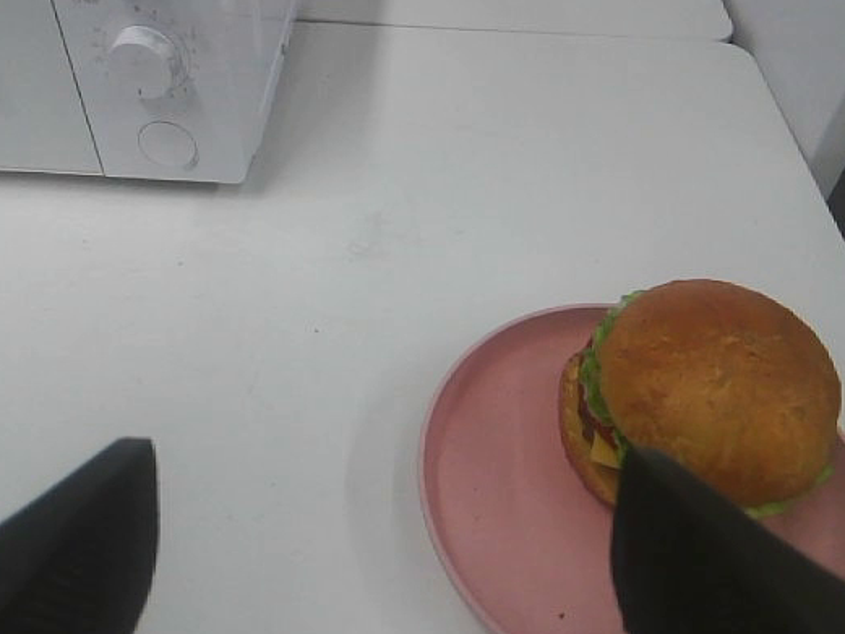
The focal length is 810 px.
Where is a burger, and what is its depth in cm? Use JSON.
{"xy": [711, 391], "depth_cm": 32.1}
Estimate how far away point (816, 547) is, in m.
0.368
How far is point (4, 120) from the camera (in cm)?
50.1
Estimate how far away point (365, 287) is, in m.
0.486
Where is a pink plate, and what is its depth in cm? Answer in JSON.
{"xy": [510, 498], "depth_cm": 38.7}
